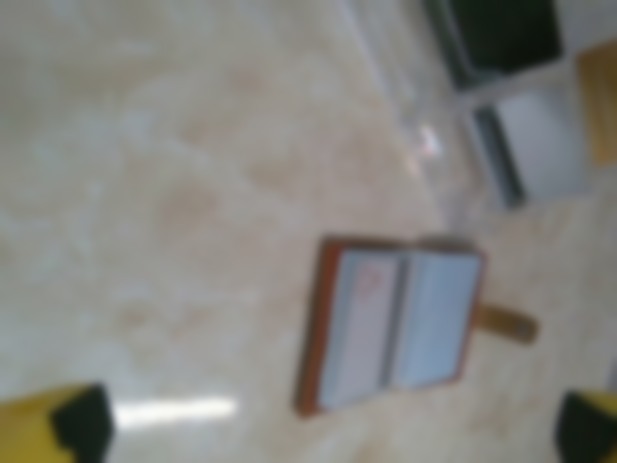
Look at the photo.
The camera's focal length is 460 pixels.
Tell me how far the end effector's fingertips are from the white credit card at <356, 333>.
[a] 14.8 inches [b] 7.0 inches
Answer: b
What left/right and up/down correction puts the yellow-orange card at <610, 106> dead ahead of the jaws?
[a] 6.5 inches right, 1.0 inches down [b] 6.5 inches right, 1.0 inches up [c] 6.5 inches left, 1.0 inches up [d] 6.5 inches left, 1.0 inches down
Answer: b
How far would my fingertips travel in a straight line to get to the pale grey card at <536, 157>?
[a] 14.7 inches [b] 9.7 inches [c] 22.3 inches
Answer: b
